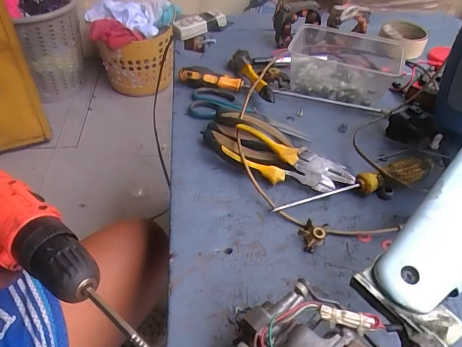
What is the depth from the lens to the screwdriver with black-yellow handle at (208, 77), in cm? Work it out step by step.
Edges: (178, 75), (244, 81)
True size across the line of sight ≈ 10.8 cm
Size in the image = √((244 - 178)² + (81 - 75)²) = 66 px
Focal length ≈ 370 px
Distance from the camera = focal length · true size / size in the image = 370 · 10.8 / 66 = 60.5 cm
